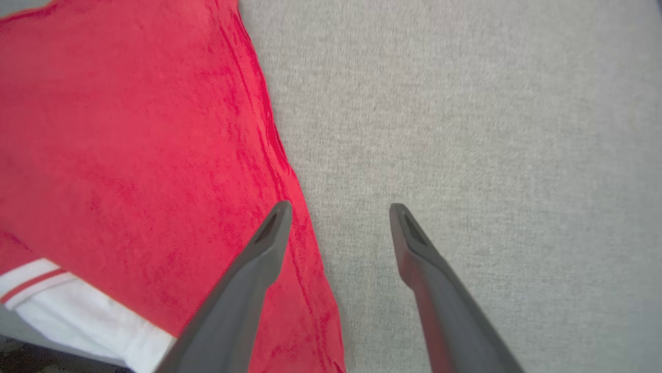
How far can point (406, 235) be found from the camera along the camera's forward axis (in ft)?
0.290

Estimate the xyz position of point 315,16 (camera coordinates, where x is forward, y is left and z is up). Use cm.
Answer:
(17.9, 0.9, 12.1)

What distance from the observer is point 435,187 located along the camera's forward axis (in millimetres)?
159

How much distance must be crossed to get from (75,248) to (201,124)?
0.367 ft

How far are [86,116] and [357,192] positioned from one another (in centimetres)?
19.4

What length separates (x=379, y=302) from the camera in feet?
0.506

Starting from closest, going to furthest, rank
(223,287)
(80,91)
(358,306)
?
1. (223,287)
2. (358,306)
3. (80,91)

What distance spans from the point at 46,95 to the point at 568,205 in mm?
369

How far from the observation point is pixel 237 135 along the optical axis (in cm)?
16.8

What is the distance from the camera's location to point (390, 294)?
154 millimetres

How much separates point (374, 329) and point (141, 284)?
0.477ft

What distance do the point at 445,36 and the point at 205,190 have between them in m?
0.194

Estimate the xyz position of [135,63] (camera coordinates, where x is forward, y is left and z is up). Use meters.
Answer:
(0.177, 0.138, 0.087)

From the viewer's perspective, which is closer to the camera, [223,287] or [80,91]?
[223,287]

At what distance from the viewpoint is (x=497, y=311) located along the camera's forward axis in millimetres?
149

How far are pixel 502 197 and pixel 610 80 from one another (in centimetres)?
12.7

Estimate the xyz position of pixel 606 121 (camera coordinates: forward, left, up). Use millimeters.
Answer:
(166, -193, 45)

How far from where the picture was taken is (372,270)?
156 millimetres

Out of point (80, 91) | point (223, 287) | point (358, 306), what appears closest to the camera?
point (223, 287)

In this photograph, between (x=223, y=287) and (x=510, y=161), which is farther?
(x=510, y=161)

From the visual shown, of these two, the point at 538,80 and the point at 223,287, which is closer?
the point at 223,287

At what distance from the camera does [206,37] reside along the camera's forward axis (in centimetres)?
17.8

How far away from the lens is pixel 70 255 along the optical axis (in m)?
0.154
